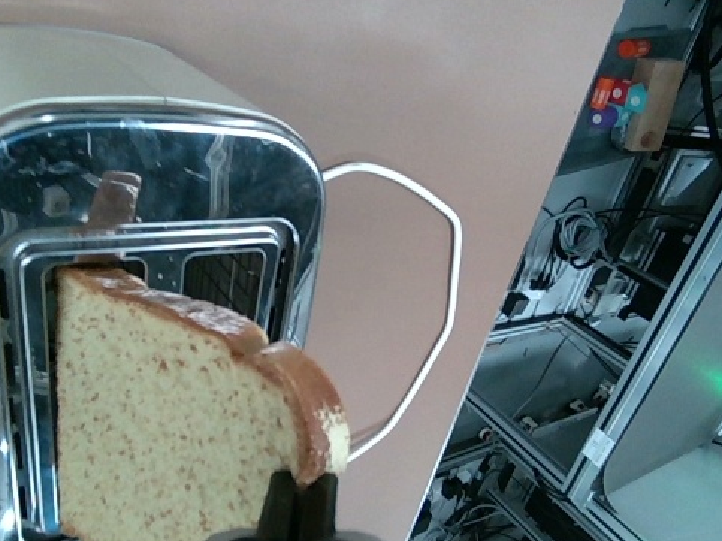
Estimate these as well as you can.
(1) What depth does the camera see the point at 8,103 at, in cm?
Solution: approximately 18.6 cm
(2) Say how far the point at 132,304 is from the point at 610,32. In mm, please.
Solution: approximately 568 mm
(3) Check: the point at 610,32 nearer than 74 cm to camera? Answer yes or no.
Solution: yes
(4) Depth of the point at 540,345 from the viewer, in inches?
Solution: approximately 96.2 in
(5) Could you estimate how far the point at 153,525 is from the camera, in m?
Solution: approximately 0.195 m
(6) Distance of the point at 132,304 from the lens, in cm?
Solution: approximately 18.3 cm
